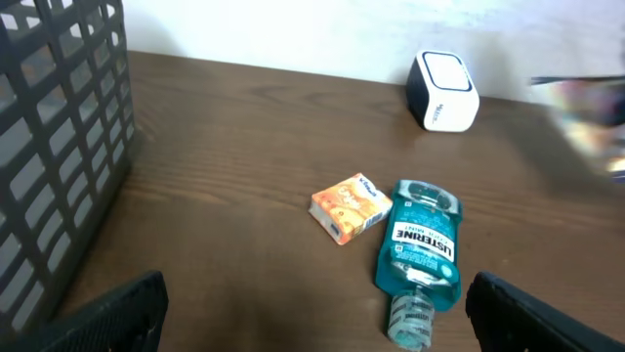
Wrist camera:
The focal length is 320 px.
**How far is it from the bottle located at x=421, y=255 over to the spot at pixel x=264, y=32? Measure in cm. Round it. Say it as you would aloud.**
forty-six centimetres

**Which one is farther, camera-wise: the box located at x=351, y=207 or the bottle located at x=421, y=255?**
the box

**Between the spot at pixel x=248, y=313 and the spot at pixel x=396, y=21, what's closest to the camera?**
the spot at pixel x=248, y=313

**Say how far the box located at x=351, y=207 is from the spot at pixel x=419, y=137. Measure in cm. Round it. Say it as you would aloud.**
twenty-three centimetres

